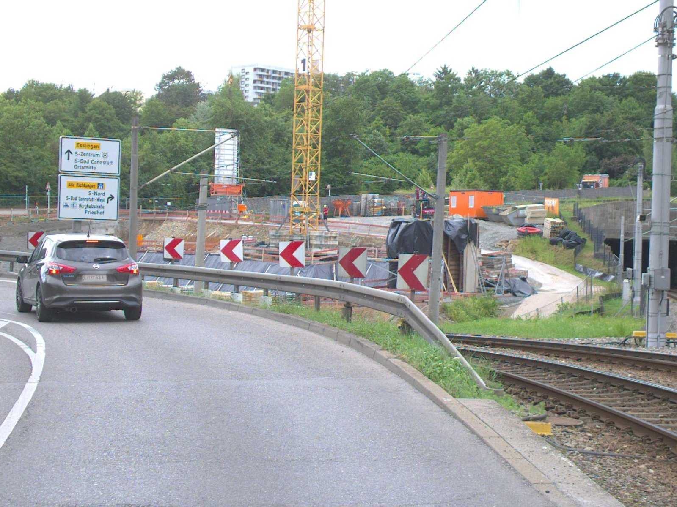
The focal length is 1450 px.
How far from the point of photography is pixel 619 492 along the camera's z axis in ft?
34.3

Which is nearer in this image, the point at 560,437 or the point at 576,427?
the point at 560,437

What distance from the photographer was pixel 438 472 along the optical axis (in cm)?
1024

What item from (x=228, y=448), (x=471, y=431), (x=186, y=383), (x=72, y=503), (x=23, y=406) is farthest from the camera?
(x=186, y=383)

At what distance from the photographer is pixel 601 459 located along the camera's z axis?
39.7ft

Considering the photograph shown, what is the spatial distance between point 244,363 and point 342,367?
131cm

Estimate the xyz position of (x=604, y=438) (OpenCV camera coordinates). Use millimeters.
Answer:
(2568, 1772, 13962)

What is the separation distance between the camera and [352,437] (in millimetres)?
12002

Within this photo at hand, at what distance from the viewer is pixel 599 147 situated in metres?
32.7

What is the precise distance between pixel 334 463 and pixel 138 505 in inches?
80.6

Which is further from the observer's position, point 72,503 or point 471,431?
point 471,431

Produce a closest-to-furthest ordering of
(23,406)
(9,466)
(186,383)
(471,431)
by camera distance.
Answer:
(9,466) → (471,431) → (23,406) → (186,383)

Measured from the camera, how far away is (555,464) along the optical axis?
10.6 meters

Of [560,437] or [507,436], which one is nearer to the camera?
[507,436]

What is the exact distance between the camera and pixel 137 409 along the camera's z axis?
44.9 feet

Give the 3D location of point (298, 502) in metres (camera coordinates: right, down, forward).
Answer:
(-0.24, 1.52, 8.91)

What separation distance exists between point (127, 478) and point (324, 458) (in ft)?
5.44

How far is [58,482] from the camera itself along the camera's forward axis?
9598 millimetres

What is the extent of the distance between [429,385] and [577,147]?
18073 millimetres

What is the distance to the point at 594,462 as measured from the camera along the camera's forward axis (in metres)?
11.9

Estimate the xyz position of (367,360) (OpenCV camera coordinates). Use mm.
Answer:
(386, 1411, 19176)

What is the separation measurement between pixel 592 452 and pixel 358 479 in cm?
351

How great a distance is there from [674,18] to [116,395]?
21.6 meters
